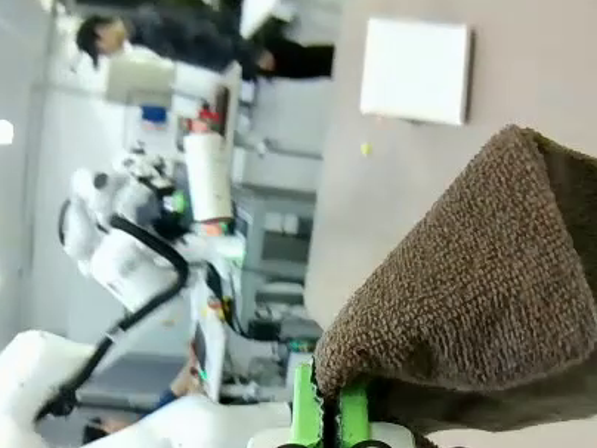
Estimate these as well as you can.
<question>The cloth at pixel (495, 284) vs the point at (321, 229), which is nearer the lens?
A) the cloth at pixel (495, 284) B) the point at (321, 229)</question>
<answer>A</answer>
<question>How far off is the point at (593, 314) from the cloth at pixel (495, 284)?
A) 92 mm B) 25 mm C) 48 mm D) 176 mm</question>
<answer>B</answer>
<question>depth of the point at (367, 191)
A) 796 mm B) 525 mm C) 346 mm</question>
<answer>A</answer>
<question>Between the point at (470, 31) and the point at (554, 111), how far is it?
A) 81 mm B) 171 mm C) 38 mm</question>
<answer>B</answer>
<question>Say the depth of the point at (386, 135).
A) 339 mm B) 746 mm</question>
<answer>B</answer>
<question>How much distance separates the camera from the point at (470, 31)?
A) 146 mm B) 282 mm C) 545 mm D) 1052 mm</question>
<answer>C</answer>
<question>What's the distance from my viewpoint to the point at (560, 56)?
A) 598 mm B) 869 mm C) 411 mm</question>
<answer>C</answer>
